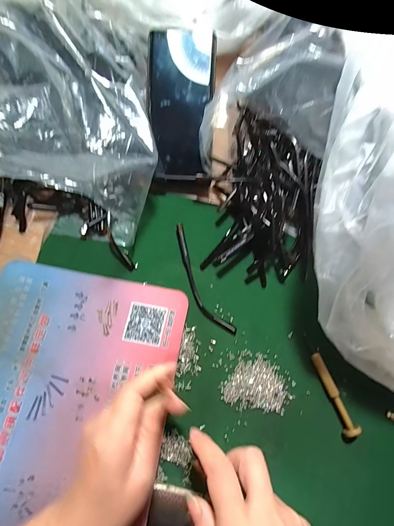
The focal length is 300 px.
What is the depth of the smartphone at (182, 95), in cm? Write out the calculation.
Opposite edges: (182, 29), (178, 180)
True size across the line of sight ≈ 17.2 cm
Size in the image = √((182 − 178)² + (180 − 29)²) = 151 px
Distance from the camera = focal length × true size ÷ size in the image = 300 × 17.2 ÷ 151 = 34.2 cm
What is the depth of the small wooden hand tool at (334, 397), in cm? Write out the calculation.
Opposite edges: (318, 352), (354, 440)
True size across the line of sight ≈ 9.1 cm
Size in the image = √((354 − 318)² + (440 − 352)²) = 95 px
Distance from the camera = focal length × true size ÷ size in the image = 300 × 9.1 ÷ 95 = 28.7 cm
